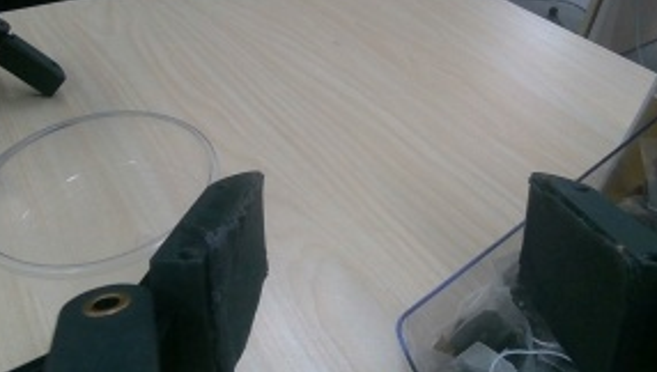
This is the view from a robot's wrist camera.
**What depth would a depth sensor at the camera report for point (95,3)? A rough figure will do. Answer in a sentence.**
Its depth is about 443 mm.

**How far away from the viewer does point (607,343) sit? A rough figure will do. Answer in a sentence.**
The depth is 72 mm.

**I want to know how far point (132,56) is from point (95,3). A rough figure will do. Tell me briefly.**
Looks like 105 mm.

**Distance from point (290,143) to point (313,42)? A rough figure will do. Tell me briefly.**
130 mm or so.

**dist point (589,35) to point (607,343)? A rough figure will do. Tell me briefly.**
Somewhere around 1756 mm.

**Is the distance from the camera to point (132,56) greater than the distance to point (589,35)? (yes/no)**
no

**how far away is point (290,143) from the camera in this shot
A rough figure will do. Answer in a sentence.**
It's roughly 314 mm from the lens.

